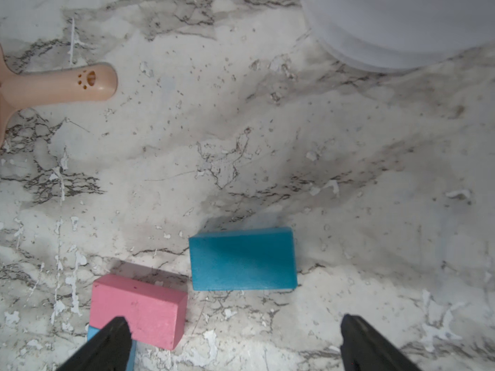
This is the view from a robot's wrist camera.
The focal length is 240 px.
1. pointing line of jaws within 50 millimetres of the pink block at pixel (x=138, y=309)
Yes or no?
No
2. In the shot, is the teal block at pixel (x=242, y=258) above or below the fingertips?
Above
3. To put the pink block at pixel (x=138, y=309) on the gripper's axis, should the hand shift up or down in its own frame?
Down
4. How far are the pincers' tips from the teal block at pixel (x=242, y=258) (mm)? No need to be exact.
Around 41 millimetres
